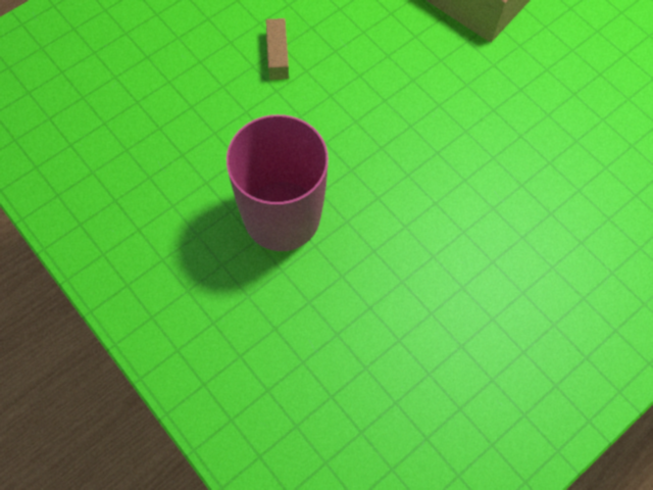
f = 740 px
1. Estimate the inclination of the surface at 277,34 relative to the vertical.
90°.
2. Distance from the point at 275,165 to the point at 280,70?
101 millimetres.
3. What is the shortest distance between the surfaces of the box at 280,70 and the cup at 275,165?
99 millimetres.
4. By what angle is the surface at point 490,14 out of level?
90°.
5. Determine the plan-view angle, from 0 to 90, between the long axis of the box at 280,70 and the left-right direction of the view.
86°.
